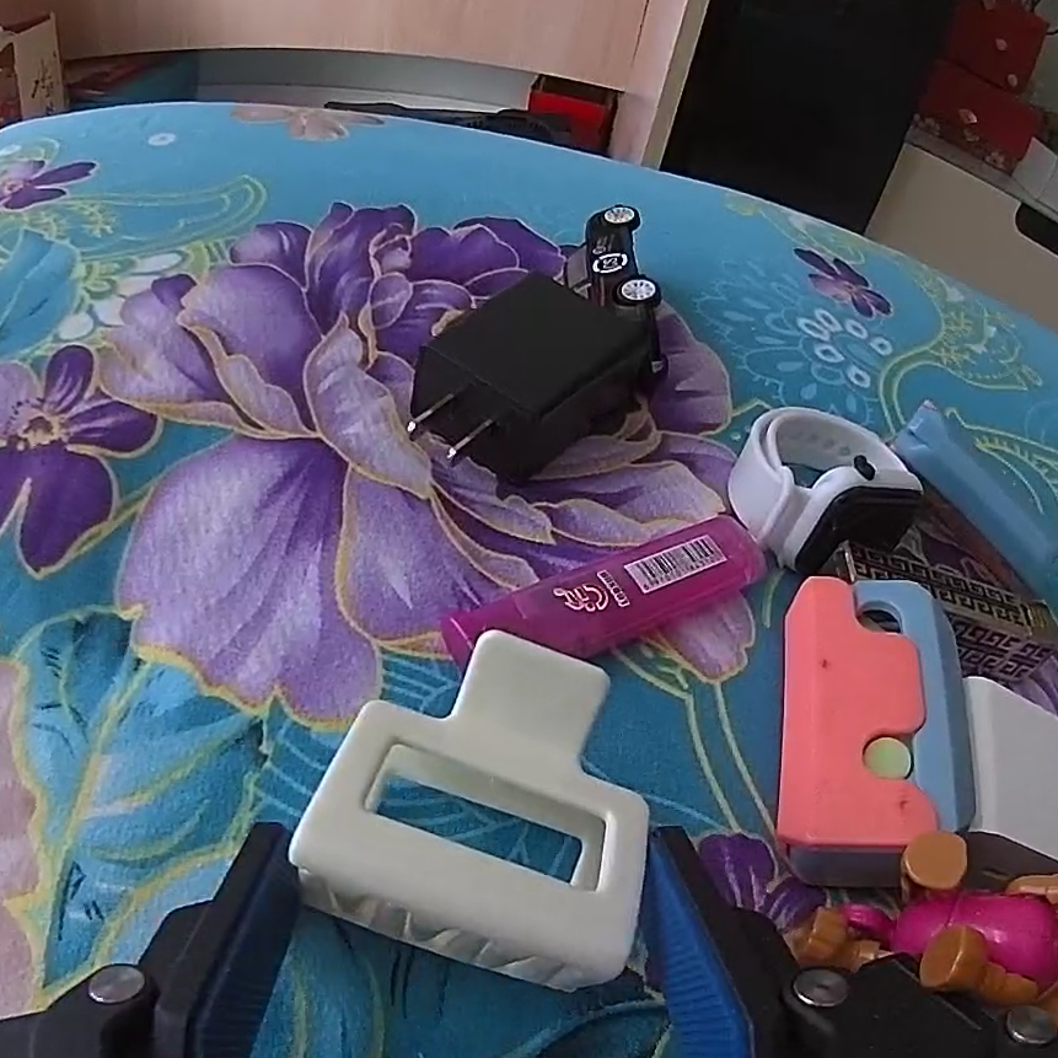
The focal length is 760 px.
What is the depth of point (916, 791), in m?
0.126
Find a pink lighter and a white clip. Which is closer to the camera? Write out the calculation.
Pink lighter: at (619, 597), depth ≈ 15.9 cm
White clip: at (510, 741), depth ≈ 12.6 cm
Comparison: 12.6 < 15.9
Answer: white clip
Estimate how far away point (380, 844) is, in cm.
10.6
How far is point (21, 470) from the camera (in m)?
0.164
